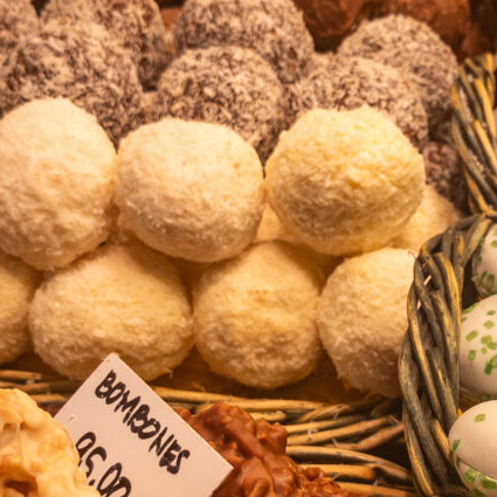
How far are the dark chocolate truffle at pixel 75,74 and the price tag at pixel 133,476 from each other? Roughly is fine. approx 0.14 m
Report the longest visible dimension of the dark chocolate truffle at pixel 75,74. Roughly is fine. Estimated 0.04 m.
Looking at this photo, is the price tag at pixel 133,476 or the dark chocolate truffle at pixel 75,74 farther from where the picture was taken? The more distant is the dark chocolate truffle.
